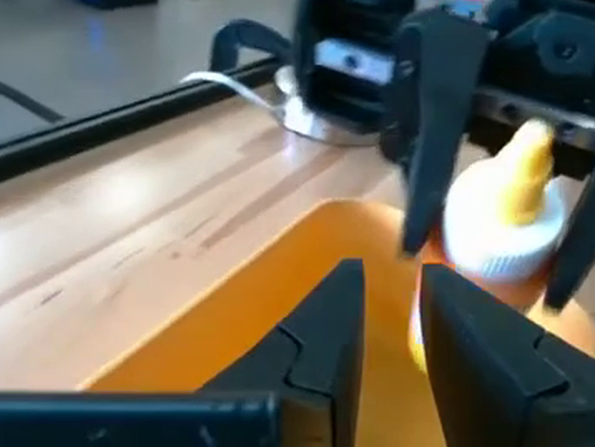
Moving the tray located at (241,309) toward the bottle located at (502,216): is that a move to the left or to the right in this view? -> right
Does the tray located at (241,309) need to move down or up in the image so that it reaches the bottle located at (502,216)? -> up
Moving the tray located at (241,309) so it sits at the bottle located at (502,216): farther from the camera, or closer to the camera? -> closer
